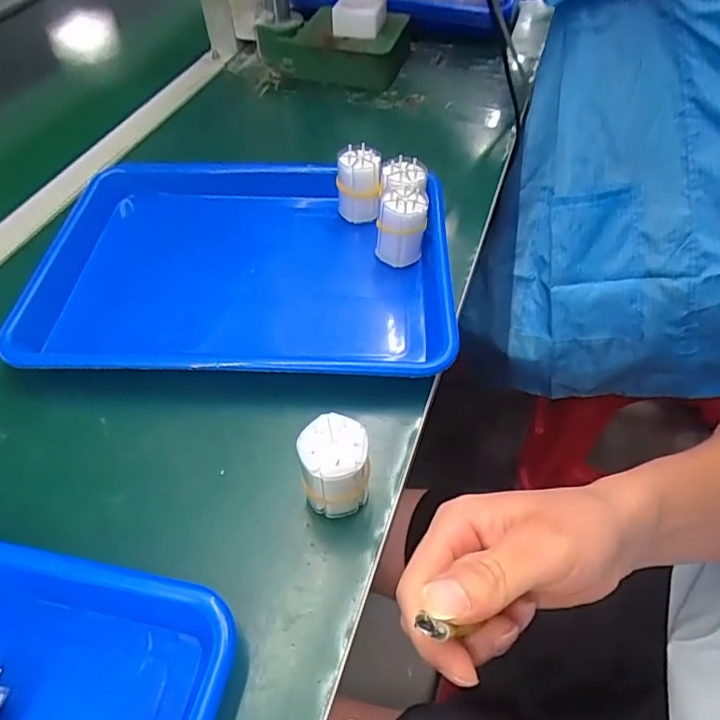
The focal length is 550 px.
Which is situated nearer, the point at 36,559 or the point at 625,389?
the point at 36,559

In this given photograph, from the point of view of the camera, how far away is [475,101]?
668 mm

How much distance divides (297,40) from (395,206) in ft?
1.347

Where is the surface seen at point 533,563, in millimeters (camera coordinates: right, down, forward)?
(74, 87, 235)

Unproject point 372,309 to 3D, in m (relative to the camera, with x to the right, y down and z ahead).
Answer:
(0.010, -0.042, 0.449)

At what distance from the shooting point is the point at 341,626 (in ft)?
0.993

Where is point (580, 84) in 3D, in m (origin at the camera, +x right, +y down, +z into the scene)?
(0.261, -0.326, 0.641)

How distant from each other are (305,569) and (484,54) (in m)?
0.712

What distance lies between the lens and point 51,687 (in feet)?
0.940

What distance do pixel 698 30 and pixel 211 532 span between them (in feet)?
2.138

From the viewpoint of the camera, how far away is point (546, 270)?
0.725 m

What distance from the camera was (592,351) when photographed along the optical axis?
28.56 inches

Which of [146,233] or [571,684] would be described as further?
[146,233]

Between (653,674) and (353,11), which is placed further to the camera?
(353,11)

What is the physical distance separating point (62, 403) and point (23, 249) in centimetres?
18.3

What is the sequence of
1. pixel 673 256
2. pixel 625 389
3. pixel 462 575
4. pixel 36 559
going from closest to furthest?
pixel 462 575 → pixel 36 559 → pixel 673 256 → pixel 625 389

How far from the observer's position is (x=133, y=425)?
386mm

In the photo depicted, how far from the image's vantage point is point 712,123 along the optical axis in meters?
0.591

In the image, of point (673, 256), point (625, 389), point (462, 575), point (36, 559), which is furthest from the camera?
point (625, 389)

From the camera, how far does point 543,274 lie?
727 mm

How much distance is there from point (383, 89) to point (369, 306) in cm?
38.7

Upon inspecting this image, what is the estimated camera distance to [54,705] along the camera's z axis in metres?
0.282

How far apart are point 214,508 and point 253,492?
0.084 feet
